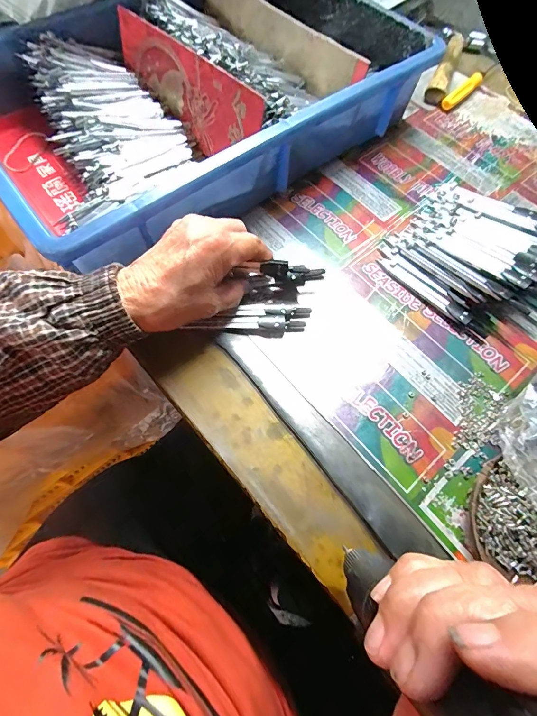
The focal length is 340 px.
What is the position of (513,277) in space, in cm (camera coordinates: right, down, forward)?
(20.7, -6.8, 29.1)

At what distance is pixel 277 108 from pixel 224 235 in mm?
161

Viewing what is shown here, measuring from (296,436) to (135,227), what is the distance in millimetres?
198

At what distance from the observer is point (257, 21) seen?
37.3 cm

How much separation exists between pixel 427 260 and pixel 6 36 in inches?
18.22

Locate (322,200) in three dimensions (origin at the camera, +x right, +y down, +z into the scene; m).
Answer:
(0.056, -0.165, 0.360)

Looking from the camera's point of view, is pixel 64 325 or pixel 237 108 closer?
pixel 64 325

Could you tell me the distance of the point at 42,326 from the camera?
0.678ft

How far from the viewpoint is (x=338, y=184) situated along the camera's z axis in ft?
1.218

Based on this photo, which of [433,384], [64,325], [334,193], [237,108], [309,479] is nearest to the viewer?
[64,325]

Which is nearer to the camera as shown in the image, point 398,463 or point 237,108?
point 398,463

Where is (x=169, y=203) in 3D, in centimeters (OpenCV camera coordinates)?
(-7.6, -11.8, 26.3)

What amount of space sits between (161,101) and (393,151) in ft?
0.868

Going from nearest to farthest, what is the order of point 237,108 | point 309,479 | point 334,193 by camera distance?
point 309,479, point 237,108, point 334,193

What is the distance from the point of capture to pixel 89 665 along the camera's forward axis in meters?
0.206

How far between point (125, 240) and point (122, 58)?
290 mm

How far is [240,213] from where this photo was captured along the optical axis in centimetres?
34.2

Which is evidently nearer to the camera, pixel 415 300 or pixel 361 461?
pixel 361 461

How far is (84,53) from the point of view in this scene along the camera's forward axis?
0.366m

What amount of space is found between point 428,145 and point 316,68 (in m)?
0.155

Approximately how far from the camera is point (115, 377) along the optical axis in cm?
53.5

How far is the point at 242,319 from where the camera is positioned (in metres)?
0.295

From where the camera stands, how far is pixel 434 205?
1.170 ft
